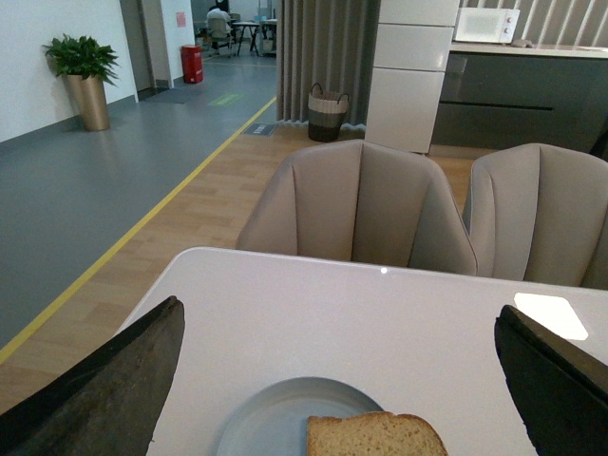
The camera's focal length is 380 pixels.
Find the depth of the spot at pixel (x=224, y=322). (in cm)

about 59.9 cm

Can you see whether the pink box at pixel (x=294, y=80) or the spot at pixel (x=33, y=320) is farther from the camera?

This photo doesn't show any pink box.

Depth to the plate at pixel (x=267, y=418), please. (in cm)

about 44.1 cm

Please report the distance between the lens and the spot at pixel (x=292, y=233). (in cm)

about 81.1 cm

